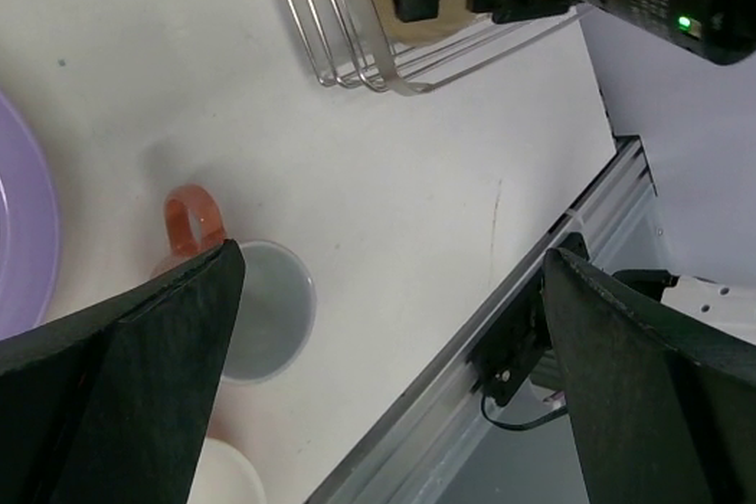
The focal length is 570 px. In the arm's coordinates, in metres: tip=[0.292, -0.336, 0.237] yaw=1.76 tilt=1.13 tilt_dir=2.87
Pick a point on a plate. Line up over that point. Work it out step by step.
Plate: pixel (6, 215)
Where the gripper would land: (126, 237)
Offset right in the picture ≈ -0.059 m
Offset up in the picture ≈ 0.011 m
Picture right, in the arm's axes = (cos(yaw), sin(yaw)) = (cos(1.76), sin(1.76)) = (-0.188, 0.982)
Picture up, in the arm's axes = (-sin(yaw), cos(yaw)) = (-0.982, -0.188)
Move = offset right * picture right + offset up * picture up = -0.059 * (-0.188, 0.982) + 0.011 * (-0.982, -0.188) = (0.000, -0.060) m
New position = tip + move = (0.292, -0.336) + (0.000, -0.060) = (0.292, -0.396) m
Distance to move = sqrt(0.000^2 + (-0.060)^2) = 0.060 m
Lined up already (within 0.02 m)? 0.060 >= 0.02, so no
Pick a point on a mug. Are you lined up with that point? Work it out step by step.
Mug: pixel (275, 316)
Where the gripper would land: (126, 237)
Offset right in the picture ≈ 0.060 m
Offset up in the picture ≈ -0.042 m
Picture right, in the arm's axes = (cos(yaw), sin(yaw)) = (cos(1.76), sin(1.76)) = (-0.188, 0.982)
Picture up, in the arm's axes = (-sin(yaw), cos(yaw)) = (-0.982, -0.188)
Move = offset right * picture right + offset up * picture up = 0.060 * (-0.188, 0.982) + (-0.042) * (-0.982, -0.188) = (0.030, 0.067) m
New position = tip + move = (0.292, -0.336) + (0.030, 0.067) = (0.322, -0.269) m
Distance to move = sqrt(0.030^2 + 0.067^2) = 0.073 m
Lined up (within 0.02 m)? 0.073 >= 0.02, so no
